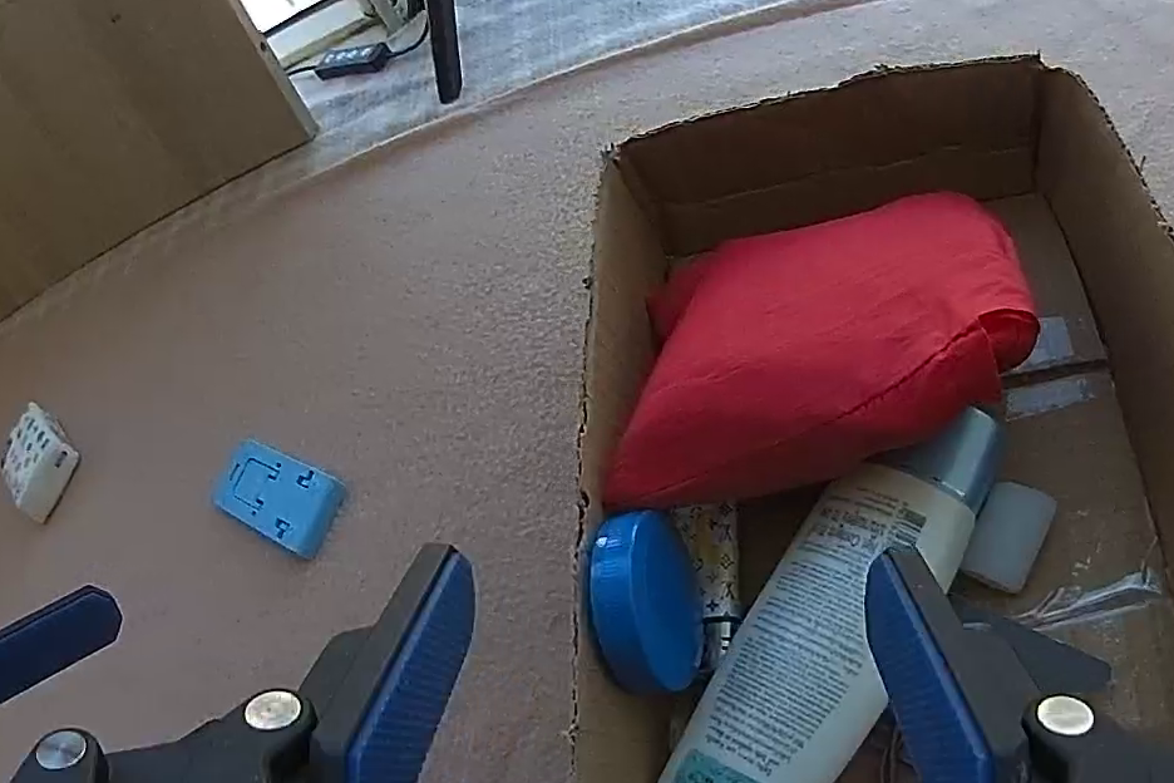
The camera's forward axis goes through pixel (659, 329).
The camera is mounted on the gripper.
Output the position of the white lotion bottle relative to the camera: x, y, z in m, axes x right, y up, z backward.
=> (0.031, -0.085, -0.175)
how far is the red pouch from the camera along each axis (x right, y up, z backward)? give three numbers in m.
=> (0.040, 0.003, -0.189)
